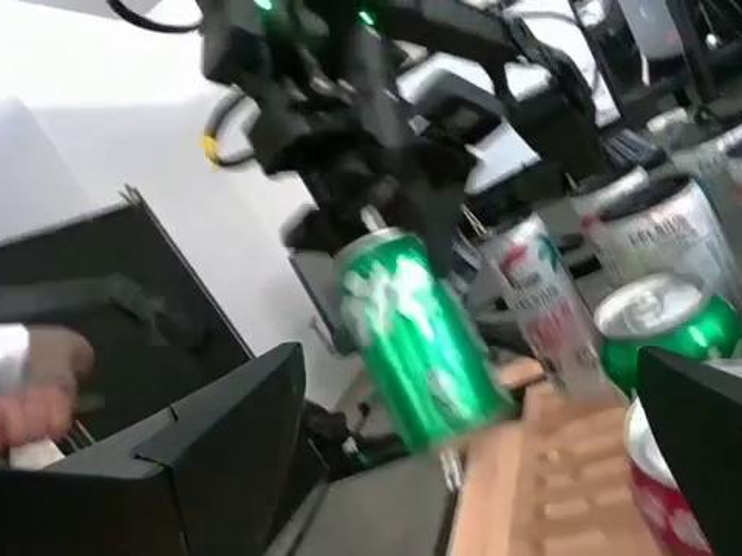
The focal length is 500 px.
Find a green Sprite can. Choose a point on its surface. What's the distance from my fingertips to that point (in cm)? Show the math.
Where the fingertips would meet: pixel (484, 363), depth ≈ 10.9 cm
Green Sprite can: pixel (421, 348), depth ≈ 26.0 cm
Ahead = object depth - fingertip depth = 26.0 - 10.9 = 15.1 cm
Right of the fingertips ≈ -1.8 cm
Down from the fingertips ≈ 1.8 cm
Straight-line distance = √(ahead² + right² + down²) = √(15.1² + (-1.8)² + 1.8²) = 15.3 cm
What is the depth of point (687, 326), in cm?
21.3
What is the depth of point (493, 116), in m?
0.31
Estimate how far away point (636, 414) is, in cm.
17.2
